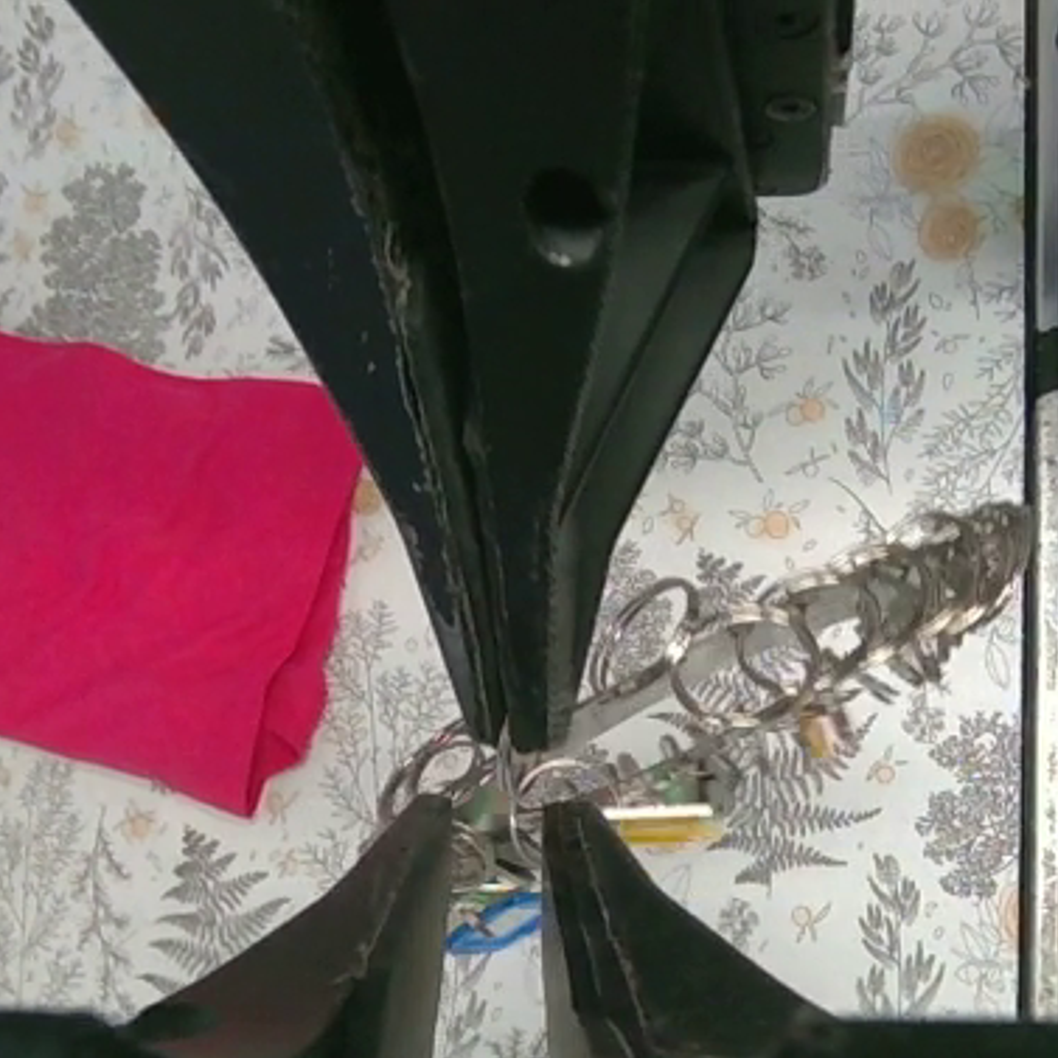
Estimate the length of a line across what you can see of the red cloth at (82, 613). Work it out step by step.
Physical size ≈ 21.4 cm
Edges: (39, 745), (161, 374)
Size in pixels = √((161 - 39)² + (745 - 374)²) = 391 px
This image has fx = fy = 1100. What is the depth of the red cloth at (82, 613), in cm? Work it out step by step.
Depth = focal length · physical size / size in pixels = 1100 · 21.4 / 391 = 60.2 cm
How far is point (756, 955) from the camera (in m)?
0.491
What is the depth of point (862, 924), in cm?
48.0
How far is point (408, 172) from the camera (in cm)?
9.9
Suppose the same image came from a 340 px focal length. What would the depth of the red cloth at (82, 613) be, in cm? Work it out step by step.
Depth = focal length · physical size / size in pixels = 340 · 21.4 / 391 = 18.6 cm
